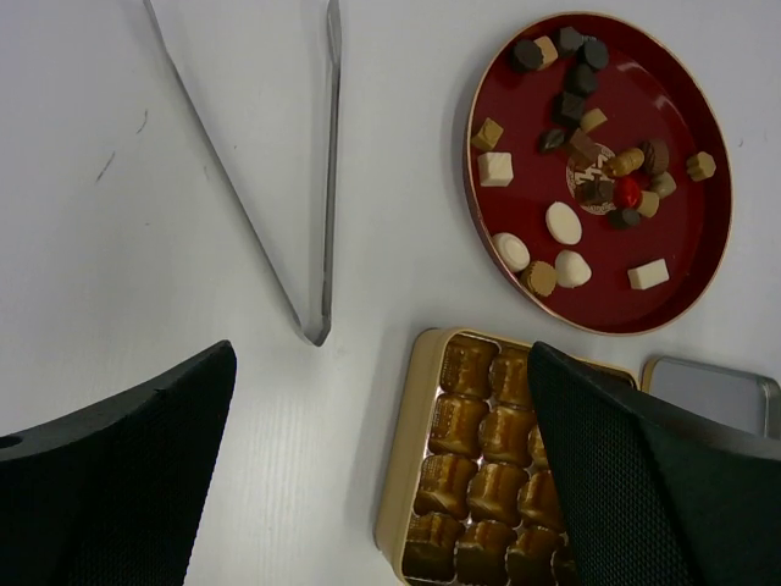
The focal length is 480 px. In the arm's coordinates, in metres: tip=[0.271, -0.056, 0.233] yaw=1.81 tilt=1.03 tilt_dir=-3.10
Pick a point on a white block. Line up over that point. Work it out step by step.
White block: at (494, 165)
Where the gripper would land: (291, 354)
Gap right in the picture ≈ 0.164 m
Gap up in the picture ≈ 0.158 m
Picture right, in the arm's axes = (cos(yaw), sin(yaw)) = (cos(1.81), sin(1.81)) = (-0.237, 0.972)
Picture up, in the arm's axes = (-sin(yaw), cos(yaw)) = (-0.972, -0.237)
Move = gap right × picture right + gap up × picture up = 0.164 × (-0.237, 0.972) + 0.158 × (-0.972, -0.237) = (-0.192, 0.122) m
New position = tip + move = (0.271, -0.056) + (-0.192, 0.122) = (0.079, 0.066) m
Distance to move = √((-0.192)² + 0.122²) = 0.227 m
Lined up before moving (within 0.02 m)? 0.227 ≥ 0.02, so no
